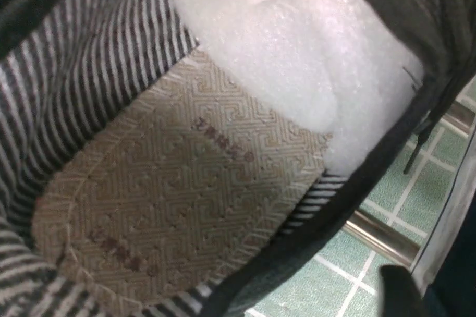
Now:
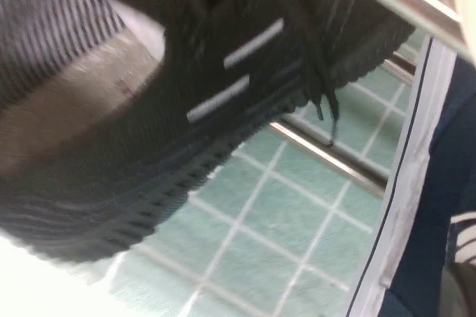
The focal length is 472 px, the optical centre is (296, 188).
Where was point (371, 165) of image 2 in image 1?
[404, 227]
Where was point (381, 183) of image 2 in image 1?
[416, 250]
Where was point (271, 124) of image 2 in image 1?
hidden
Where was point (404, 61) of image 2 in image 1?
hidden
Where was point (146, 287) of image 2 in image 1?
out of view
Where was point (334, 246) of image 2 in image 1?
out of view
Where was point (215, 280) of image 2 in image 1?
out of view
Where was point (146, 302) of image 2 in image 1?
out of view
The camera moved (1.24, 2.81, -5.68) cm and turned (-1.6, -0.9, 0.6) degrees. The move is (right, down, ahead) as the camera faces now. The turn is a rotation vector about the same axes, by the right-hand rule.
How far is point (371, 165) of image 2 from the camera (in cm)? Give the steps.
Same point in image 1: (404, 227)
Lens distortion: small
Without the rotation = (404, 227) rotated by (1.6, 0.9, -0.6) degrees = (412, 213)
Disparity in y = 213 - 165 = 48 px
Pixels from centre = 213 - 188 = 25 px
Depth = (focal length · move down - pixels from centre · move ahead) / disparity = (472 · 2.81 - 25 · (-5.68)) / 48 = (1326.32 - (-142)) / 48 = 1468.32 / 48 = 30.6 cm
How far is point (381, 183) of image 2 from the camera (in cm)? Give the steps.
Same point in image 1: (416, 250)
Lens distortion: small
Without the rotation = (416, 250) rotated by (1.6, 0.9, -0.6) degrees = (424, 236)
Disparity in y = 236 - 183 = 53 px
Pixels from centre = 236 - 188 = 48 px
Depth = (focal length · move down - pixels from centre · move ahead) / disparity = (472 · 2.81 - 48 · (-5.68)) / 53 = (1326.32 - (-272.64)) / 53 = 1598.96 / 53 = 30.2 cm
